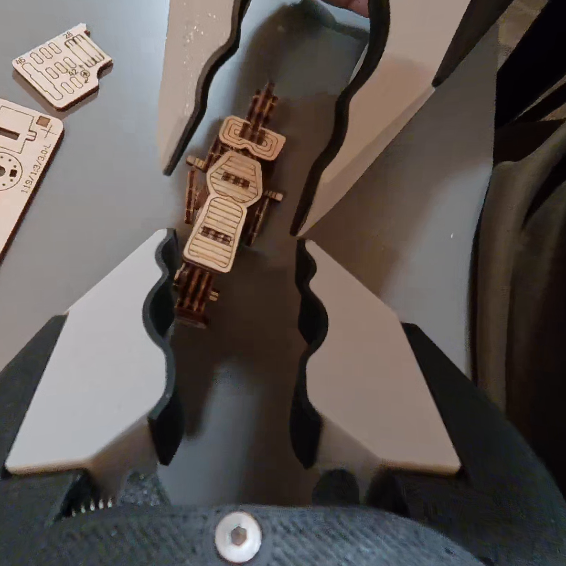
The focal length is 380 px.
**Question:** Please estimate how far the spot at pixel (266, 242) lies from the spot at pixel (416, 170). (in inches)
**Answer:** approx. 3.7 in

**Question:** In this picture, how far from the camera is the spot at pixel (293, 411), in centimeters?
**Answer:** approx. 14.6 cm

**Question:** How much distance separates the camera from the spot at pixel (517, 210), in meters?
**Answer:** approx. 0.185 m

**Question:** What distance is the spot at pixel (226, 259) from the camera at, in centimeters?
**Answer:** approx. 11.7 cm

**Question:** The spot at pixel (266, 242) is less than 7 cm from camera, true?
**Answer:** no

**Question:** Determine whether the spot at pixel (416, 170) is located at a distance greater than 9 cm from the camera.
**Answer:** yes

